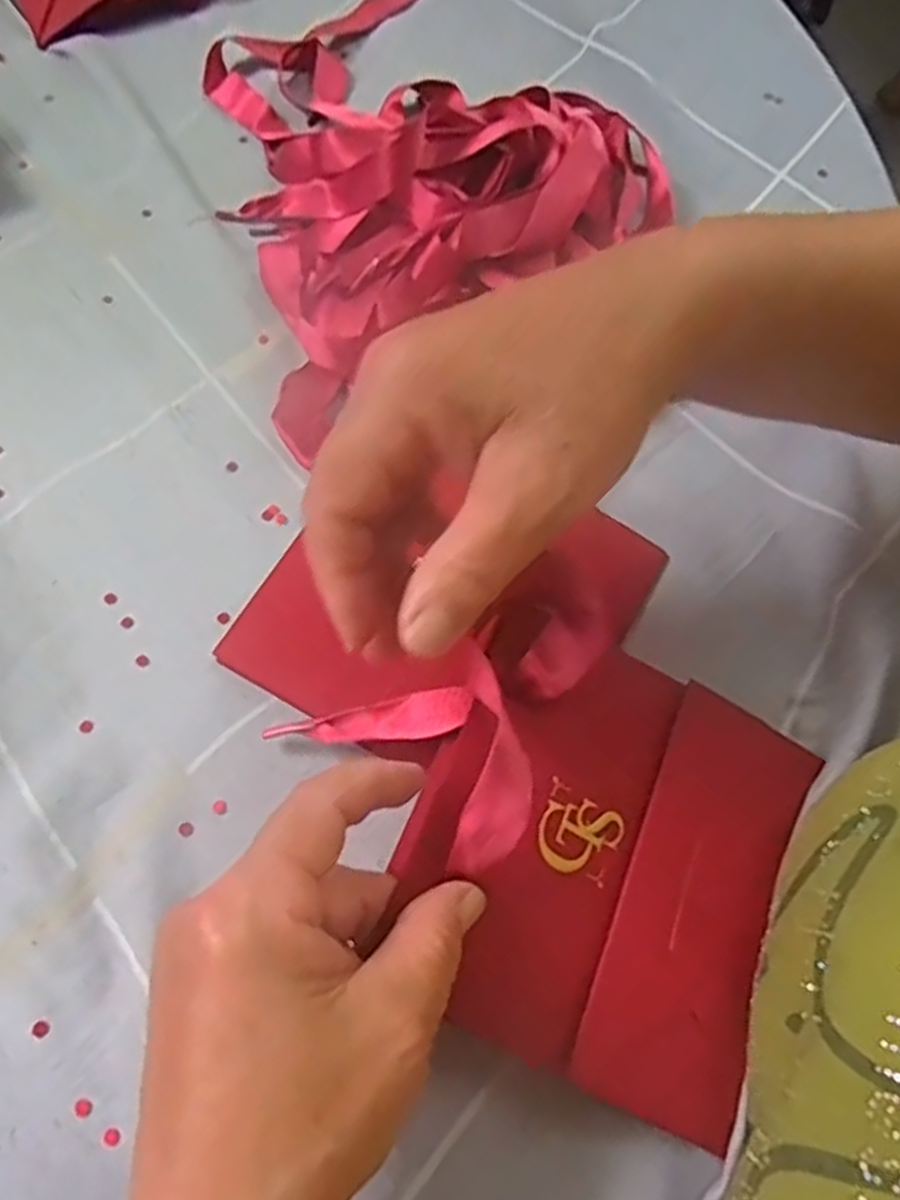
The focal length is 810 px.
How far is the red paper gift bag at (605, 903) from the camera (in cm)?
25.8
